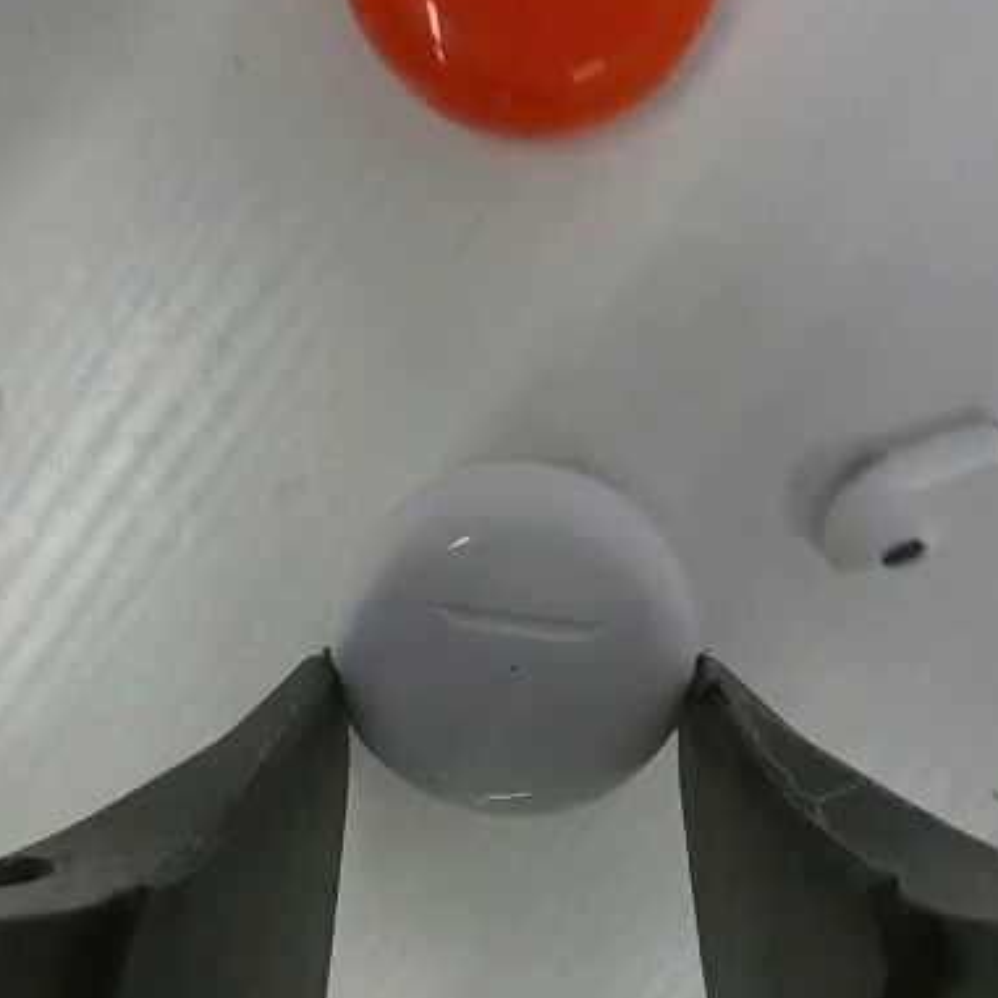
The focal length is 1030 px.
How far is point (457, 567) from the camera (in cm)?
12.9
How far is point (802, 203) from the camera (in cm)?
14.5
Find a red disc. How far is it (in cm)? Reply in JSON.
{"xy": [527, 32], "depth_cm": 12.3}
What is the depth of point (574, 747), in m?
0.133
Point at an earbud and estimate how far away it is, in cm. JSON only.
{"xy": [878, 530], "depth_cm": 14.1}
